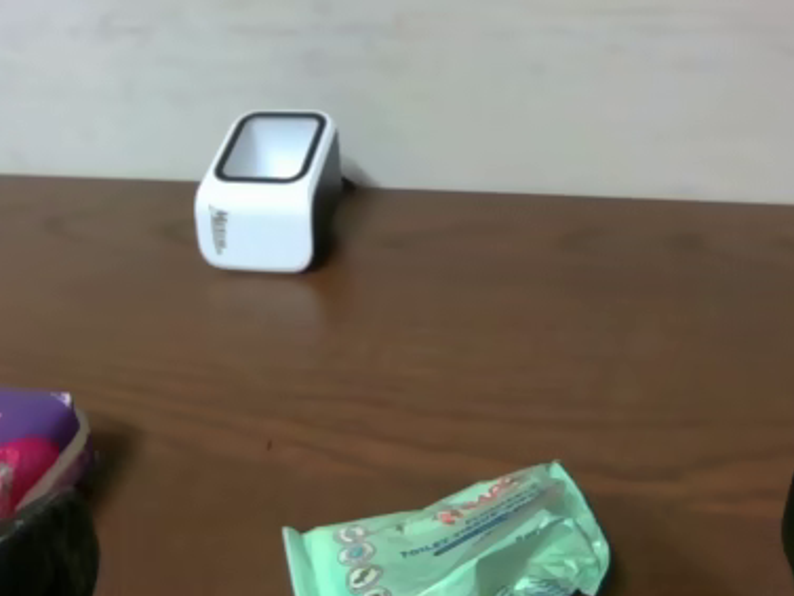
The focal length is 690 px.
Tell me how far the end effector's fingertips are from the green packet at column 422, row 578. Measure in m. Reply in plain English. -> Straight-line range from the fingertips to the green packet at column 422, row 578: 0.164 meters.
